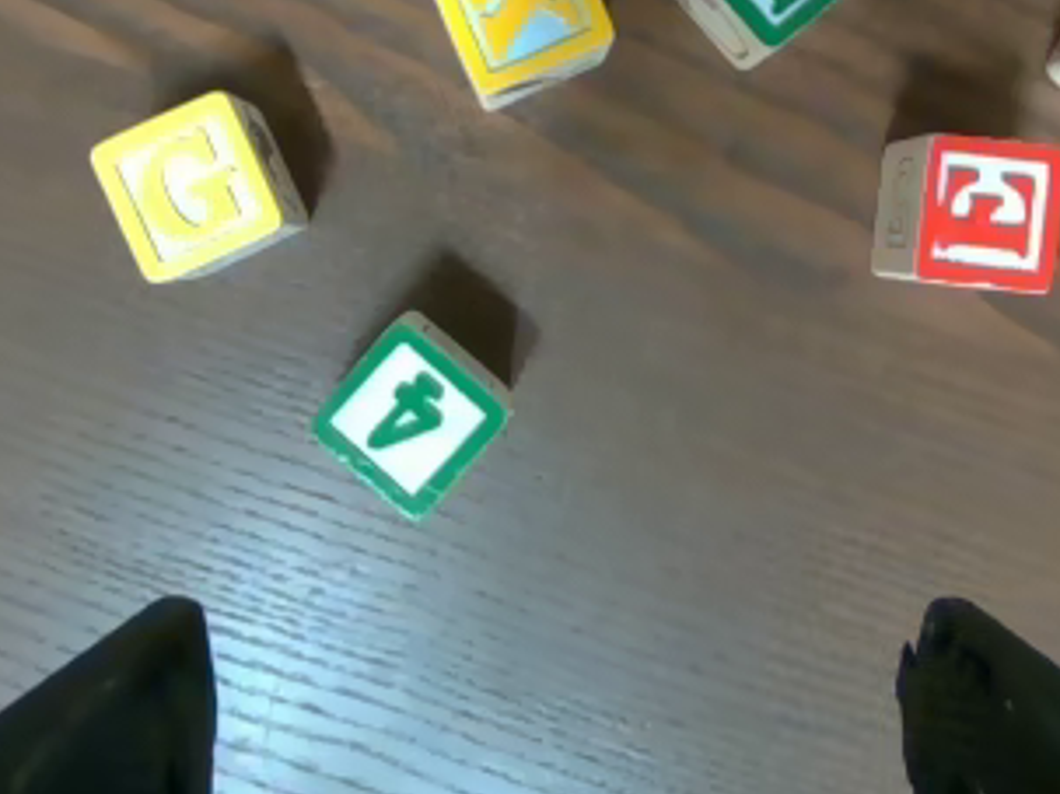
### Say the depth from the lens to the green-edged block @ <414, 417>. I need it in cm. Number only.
22.8

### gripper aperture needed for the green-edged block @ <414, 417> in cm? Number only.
2.9

